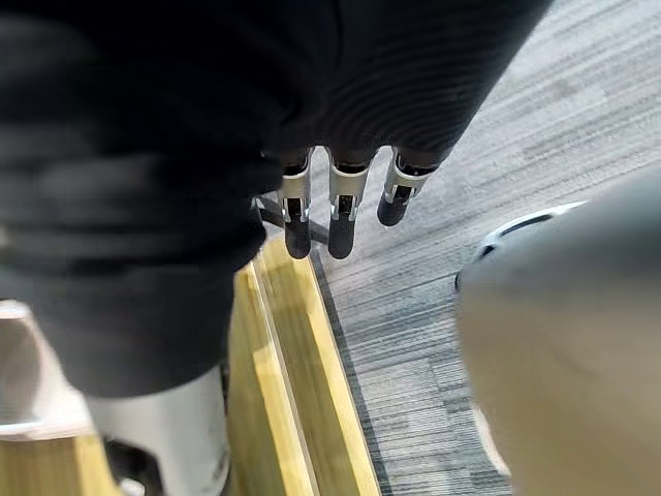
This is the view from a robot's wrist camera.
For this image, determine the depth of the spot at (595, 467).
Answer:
It's 10.2 cm away.
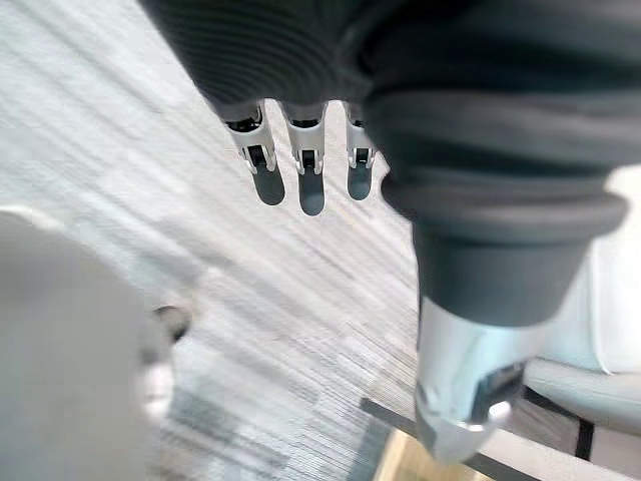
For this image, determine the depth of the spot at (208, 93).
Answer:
It's 7.8 cm away.
